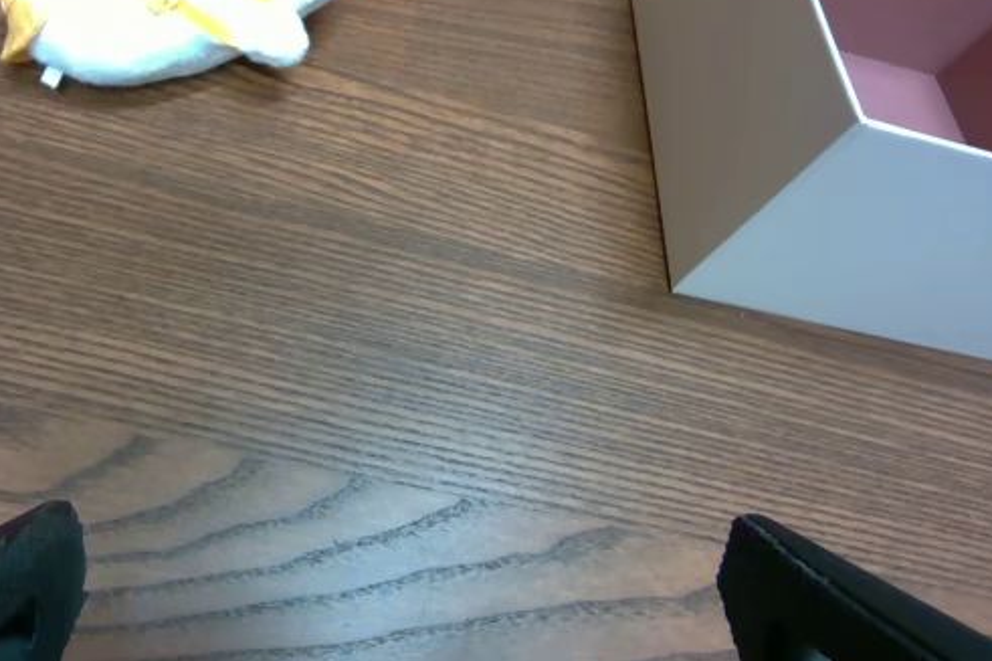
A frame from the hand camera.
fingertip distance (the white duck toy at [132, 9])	19.7 centimetres
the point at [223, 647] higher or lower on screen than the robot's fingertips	lower
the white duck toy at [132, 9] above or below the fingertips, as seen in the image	above
